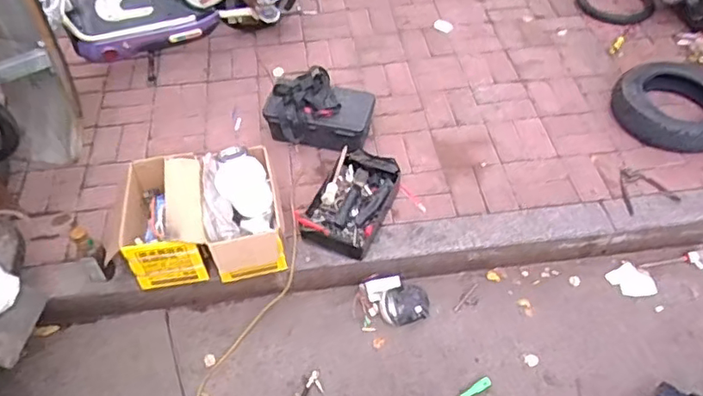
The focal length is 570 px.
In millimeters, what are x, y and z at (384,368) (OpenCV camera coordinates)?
(90, 463, 1543)

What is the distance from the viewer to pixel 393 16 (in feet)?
7.537

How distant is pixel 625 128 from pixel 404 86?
754 mm

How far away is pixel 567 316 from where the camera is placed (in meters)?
1.666

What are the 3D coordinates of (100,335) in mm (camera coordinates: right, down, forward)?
(-731, 400, 1658)

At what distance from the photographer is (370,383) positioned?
4.972ft

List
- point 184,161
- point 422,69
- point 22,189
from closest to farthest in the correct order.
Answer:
point 184,161 → point 22,189 → point 422,69

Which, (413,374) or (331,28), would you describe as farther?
(331,28)

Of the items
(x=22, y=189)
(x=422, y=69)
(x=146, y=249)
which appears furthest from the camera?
(x=422, y=69)

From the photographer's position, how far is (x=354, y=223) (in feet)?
5.381

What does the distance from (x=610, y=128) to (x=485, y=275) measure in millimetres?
671

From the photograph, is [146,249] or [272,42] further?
[272,42]

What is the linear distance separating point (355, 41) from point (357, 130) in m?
0.547

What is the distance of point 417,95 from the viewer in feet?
6.634

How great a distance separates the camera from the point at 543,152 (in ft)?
6.092

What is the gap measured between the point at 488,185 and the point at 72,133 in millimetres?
1200

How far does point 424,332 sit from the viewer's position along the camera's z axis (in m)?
1.608

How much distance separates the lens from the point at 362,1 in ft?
7.759

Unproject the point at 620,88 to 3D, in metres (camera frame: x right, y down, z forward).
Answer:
(0.899, -0.367, 1.901)

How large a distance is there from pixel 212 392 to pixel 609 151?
139.0 centimetres

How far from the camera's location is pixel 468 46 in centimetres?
214.0

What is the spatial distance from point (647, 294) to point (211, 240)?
1266 millimetres

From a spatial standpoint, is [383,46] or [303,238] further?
[383,46]
